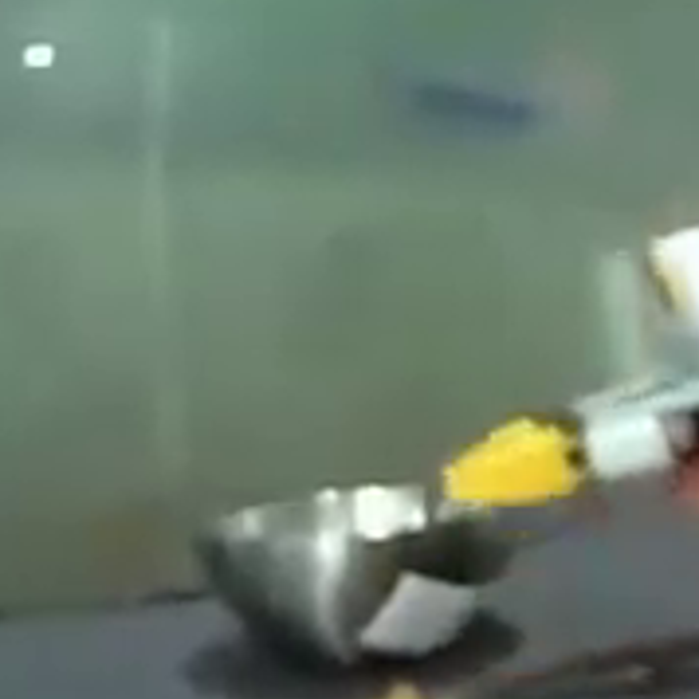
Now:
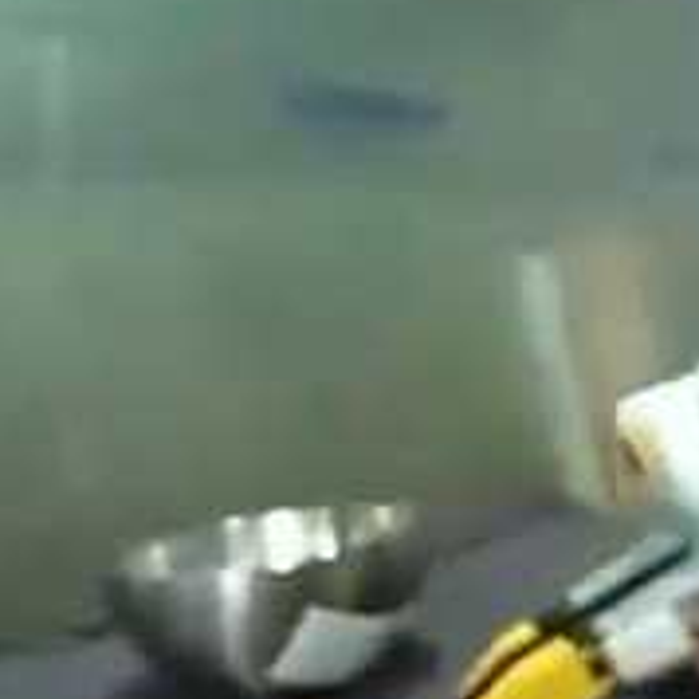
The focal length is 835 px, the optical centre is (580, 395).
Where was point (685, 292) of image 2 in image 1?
out of view
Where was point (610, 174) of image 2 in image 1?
[690, 176]
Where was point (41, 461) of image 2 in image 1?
[126, 431]
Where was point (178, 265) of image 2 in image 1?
[269, 247]
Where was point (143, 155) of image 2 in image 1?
[237, 139]
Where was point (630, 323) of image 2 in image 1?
out of view
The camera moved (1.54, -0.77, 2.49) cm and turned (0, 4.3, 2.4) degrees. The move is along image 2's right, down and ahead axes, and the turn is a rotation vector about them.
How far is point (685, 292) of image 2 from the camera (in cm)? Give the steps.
Match in image 1: out of view, so can't triangulate
Depth by eye ≈ 139.5 cm
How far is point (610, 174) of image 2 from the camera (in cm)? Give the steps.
Match in image 1: (690, 176)
Lens distortion: small
Corrected for the turn = (690, 176) rotated by (0, -4.3, -2.4) degrees = (618, 174)
Disparity in x = 618 - 610 = 8 px, too small to triangulate
Depth by eye ≈ 128.6 cm
